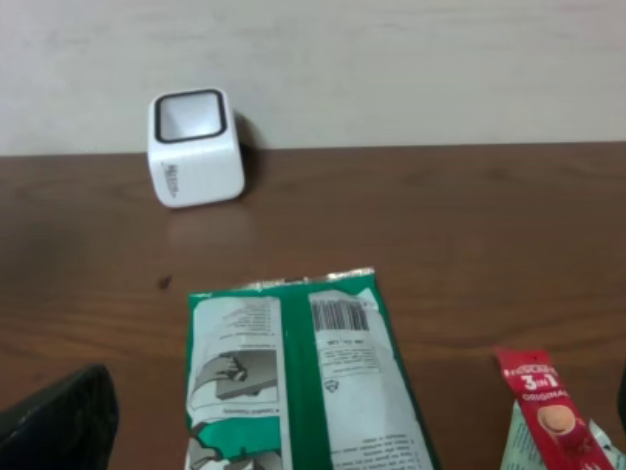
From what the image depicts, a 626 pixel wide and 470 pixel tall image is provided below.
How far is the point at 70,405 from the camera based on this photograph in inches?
3.42

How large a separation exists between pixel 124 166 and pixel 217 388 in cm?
43.1

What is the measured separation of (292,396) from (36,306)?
0.246 m

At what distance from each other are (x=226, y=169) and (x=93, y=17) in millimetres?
256

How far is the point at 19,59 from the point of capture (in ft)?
2.054

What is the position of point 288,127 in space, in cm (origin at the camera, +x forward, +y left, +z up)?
(61.6, 2.9, 13.2)

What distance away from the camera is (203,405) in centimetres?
27.4

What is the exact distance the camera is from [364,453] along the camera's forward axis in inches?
9.90

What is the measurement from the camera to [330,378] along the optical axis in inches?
11.48

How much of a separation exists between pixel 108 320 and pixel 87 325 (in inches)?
0.62

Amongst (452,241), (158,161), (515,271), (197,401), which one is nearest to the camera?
(197,401)

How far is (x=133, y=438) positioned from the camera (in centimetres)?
29.7

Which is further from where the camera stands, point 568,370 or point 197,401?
point 568,370

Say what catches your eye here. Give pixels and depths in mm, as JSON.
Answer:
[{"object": "barcode", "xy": [342, 314], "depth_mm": 337}]

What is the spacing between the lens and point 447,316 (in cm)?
35.0

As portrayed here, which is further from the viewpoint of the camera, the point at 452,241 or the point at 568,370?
the point at 452,241

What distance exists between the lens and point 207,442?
0.255 meters

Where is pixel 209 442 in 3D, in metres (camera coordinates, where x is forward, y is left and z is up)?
(0.255, 0.050, -0.102)
